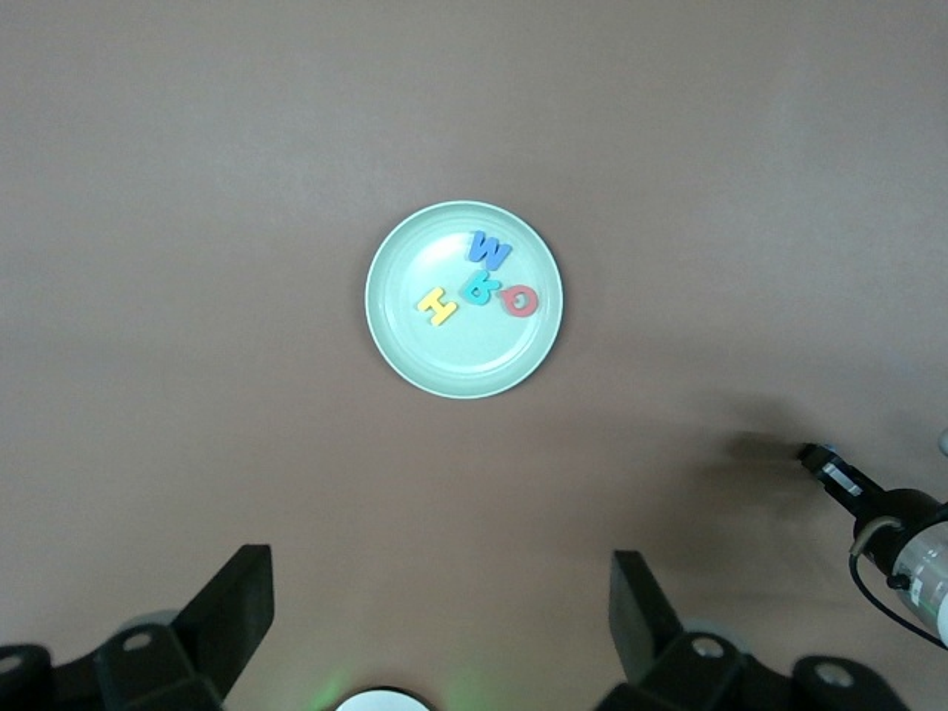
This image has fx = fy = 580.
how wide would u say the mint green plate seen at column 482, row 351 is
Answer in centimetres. roughly 19.8 cm
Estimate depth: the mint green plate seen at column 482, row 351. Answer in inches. I'd say 23.9 in.
